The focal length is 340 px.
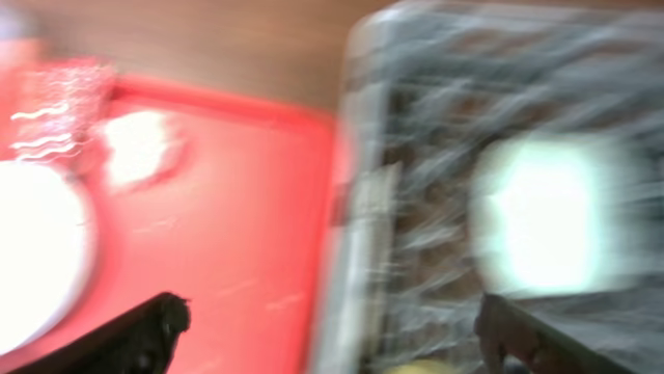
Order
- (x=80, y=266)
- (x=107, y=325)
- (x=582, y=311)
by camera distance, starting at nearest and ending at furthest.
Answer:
1. (x=107, y=325)
2. (x=582, y=311)
3. (x=80, y=266)

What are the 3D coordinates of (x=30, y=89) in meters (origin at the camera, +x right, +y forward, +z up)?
(-0.301, 0.336, 0.096)

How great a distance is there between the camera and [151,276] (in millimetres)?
321

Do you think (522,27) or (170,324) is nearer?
(170,324)

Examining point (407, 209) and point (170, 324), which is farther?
point (407, 209)

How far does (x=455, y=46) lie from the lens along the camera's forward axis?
25.6cm

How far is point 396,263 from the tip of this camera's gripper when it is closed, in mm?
215

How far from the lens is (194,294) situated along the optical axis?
1.032 ft

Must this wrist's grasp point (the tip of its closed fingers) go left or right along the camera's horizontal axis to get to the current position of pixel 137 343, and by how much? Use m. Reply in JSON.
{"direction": "left", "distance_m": 0.042}

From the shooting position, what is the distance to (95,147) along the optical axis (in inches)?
13.67

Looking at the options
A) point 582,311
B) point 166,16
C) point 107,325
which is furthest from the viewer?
point 166,16

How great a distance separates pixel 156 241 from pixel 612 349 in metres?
0.401

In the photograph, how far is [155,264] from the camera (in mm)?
323

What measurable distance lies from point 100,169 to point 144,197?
0.060 meters

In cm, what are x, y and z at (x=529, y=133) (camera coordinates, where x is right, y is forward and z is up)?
(18.1, 30.1, 4.7)

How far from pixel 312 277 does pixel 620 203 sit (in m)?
0.268

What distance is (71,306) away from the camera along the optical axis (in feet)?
1.042

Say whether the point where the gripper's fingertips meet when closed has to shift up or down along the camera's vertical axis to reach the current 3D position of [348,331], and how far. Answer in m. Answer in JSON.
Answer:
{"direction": "down", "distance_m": 0.055}

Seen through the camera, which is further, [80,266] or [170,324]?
[80,266]

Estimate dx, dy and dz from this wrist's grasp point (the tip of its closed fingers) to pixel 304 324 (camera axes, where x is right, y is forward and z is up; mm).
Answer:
(-22, 204, -89)

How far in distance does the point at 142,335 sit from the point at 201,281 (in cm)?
25.9

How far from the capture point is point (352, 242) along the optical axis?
21.7cm

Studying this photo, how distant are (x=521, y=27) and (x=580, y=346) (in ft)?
0.791

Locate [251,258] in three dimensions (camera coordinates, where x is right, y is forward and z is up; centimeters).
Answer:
(-7.3, 31.7, -6.8)

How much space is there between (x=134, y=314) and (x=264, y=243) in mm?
246

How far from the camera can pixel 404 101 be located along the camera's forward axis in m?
0.318

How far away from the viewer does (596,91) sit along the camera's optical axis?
0.274 m
